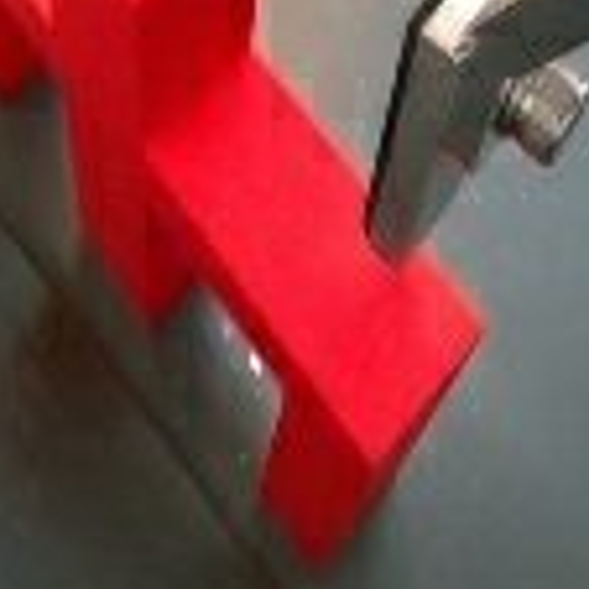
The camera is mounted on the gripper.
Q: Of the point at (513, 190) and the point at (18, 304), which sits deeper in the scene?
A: The point at (513, 190).
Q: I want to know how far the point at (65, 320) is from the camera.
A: 19.9 centimetres.
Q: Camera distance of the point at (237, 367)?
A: 21.8 centimetres.
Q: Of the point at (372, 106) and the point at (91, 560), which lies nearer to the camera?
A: The point at (91, 560).
